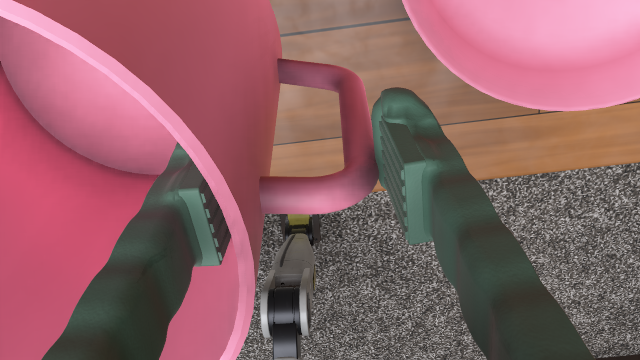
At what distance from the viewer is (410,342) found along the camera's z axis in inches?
72.21

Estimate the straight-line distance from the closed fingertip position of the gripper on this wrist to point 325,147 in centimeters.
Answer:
44.8

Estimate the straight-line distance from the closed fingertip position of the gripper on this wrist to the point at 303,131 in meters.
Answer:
0.439

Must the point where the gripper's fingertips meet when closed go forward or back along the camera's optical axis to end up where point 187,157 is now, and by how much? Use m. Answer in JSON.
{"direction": "back", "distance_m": 0.019}

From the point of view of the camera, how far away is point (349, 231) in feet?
5.251

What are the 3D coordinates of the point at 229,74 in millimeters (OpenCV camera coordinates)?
(-26, -30, 162)

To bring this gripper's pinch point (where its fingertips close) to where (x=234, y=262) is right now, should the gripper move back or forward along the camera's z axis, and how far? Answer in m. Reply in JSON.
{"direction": "forward", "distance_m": 0.022}

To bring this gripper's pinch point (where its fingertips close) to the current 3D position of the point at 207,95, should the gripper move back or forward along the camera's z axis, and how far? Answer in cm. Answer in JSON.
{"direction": "back", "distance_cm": 3.7}

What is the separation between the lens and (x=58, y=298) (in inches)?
9.10

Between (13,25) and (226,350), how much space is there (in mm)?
210

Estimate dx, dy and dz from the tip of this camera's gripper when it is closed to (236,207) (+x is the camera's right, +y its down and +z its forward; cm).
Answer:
(-1.6, 1.6, -4.5)

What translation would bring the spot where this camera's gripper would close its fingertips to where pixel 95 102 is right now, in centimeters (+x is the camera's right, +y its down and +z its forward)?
(-11.4, -3.1, 11.8)

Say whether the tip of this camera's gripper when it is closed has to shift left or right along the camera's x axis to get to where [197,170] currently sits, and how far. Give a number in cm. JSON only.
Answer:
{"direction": "left", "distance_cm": 2.9}

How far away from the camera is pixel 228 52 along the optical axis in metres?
0.171

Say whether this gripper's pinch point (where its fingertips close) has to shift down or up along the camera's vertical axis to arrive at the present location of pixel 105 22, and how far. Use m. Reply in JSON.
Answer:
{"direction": "up", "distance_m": 0.024}

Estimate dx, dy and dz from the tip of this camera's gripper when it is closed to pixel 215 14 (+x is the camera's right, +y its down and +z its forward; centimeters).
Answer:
(-3.0, -4.3, 0.3)

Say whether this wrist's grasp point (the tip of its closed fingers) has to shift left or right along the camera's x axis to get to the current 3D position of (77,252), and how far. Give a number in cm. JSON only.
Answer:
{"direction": "left", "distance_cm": 10.7}

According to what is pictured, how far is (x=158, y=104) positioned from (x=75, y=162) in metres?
0.211

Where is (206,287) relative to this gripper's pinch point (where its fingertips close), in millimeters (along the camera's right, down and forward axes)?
(-39, 50, 34)

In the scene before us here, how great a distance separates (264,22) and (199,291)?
0.114 m
